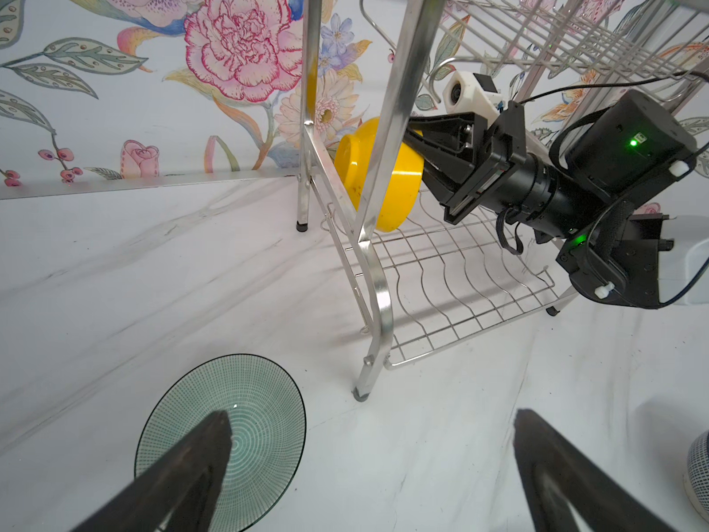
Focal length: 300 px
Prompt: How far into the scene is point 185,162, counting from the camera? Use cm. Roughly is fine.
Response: 48 centimetres

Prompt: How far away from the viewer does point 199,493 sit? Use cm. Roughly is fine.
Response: 9 centimetres

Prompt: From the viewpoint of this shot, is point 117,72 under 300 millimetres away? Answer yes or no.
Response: no

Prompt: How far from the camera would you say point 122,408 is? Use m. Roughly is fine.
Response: 0.28 metres

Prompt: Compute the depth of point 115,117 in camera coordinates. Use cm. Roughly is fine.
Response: 40 centimetres

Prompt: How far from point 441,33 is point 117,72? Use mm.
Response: 461 millimetres

